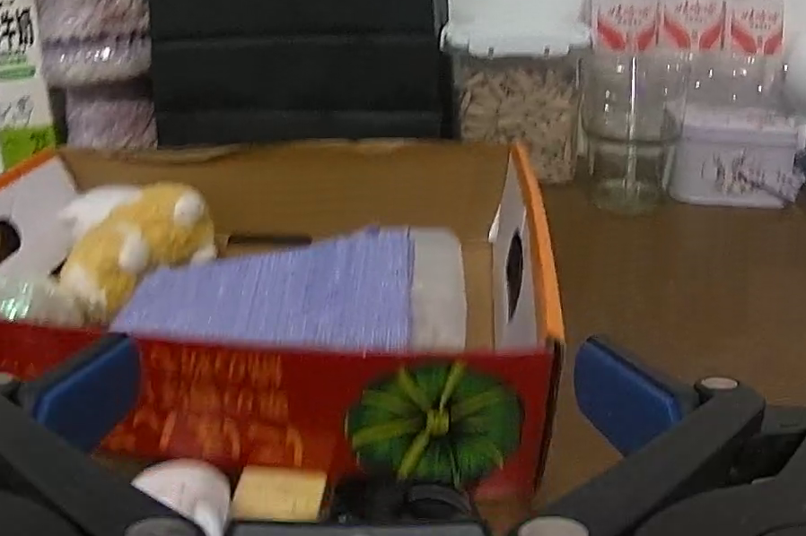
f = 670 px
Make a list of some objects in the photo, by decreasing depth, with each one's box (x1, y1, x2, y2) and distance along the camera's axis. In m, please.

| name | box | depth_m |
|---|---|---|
| clear plastic food container | [444, 25, 590, 183] | 0.515 |
| yellow plush toy | [58, 183, 217, 323] | 0.367 |
| purple folded cloth | [111, 229, 414, 351] | 0.283 |
| yellow sponge | [232, 466, 327, 522] | 0.220 |

